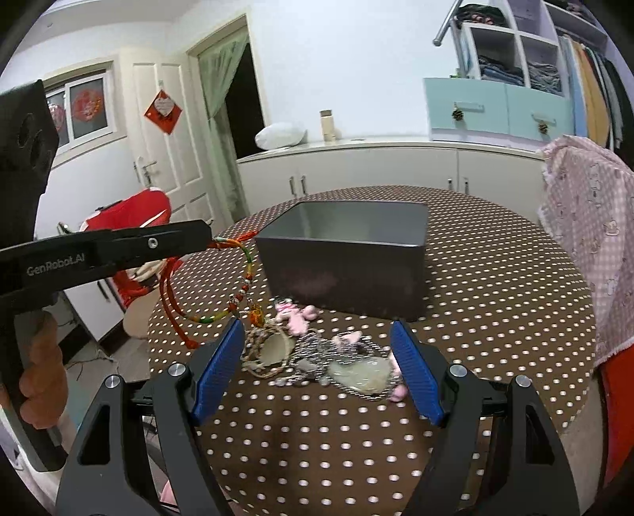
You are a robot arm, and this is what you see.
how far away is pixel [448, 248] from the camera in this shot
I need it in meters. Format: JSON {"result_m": 0.261}
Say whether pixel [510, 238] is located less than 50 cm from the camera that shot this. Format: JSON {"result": true}
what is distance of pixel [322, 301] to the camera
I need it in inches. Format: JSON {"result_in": 8.2}
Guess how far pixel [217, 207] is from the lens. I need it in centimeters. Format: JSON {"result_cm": 221.9}
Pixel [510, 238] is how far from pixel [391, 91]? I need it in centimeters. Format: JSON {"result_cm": 126.2}
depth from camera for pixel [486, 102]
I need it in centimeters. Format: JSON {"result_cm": 66.1}
